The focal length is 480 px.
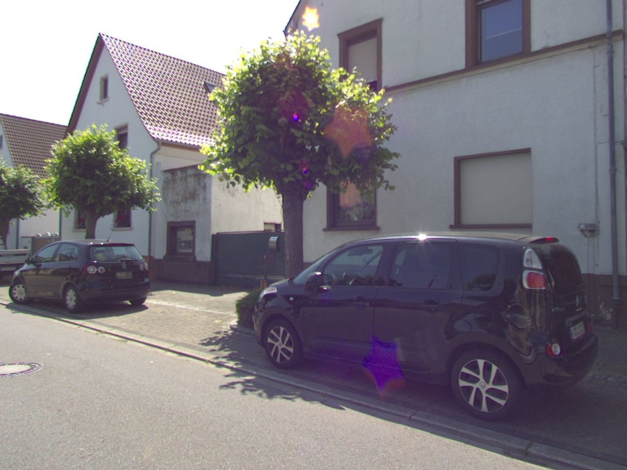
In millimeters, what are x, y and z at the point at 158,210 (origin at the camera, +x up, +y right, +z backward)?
(918, -5869, -18037)

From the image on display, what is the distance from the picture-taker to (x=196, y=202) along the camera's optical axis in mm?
16419

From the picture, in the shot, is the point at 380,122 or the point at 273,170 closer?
the point at 380,122

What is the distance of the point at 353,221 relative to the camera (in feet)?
39.7

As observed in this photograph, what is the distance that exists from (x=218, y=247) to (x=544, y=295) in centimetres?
1276

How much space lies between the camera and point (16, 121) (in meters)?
31.5

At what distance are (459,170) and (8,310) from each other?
1054 centimetres

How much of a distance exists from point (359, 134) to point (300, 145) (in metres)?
1.06

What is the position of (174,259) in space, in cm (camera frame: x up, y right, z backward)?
(-85, -496, -1704)

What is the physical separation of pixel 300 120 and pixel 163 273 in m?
11.0

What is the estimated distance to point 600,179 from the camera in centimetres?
836

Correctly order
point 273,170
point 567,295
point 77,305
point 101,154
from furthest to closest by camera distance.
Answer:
point 101,154 > point 77,305 > point 273,170 > point 567,295

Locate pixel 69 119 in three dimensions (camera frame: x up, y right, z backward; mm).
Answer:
(5441, -11779, -22911)

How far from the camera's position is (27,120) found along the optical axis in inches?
1270

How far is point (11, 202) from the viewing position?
19.7 meters

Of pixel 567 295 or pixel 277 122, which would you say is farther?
pixel 277 122

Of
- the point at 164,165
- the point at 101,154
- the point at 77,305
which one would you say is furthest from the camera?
the point at 164,165

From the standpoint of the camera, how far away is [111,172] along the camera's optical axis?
14008 millimetres

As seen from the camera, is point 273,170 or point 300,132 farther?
point 273,170

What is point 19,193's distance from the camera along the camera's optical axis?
20.1 meters

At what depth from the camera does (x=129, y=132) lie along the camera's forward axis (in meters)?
19.5

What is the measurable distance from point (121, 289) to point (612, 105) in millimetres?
10082

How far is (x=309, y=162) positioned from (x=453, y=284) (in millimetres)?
4522
